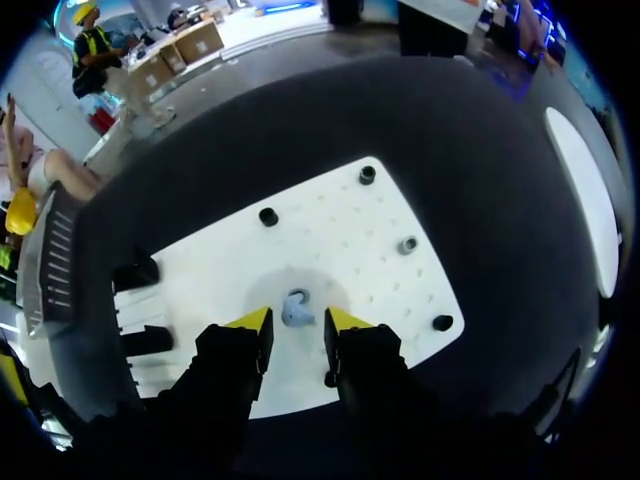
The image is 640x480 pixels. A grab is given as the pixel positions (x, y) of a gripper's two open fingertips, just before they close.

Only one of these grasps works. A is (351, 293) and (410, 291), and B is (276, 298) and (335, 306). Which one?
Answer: B

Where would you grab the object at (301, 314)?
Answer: [[274, 306], [335, 309]]

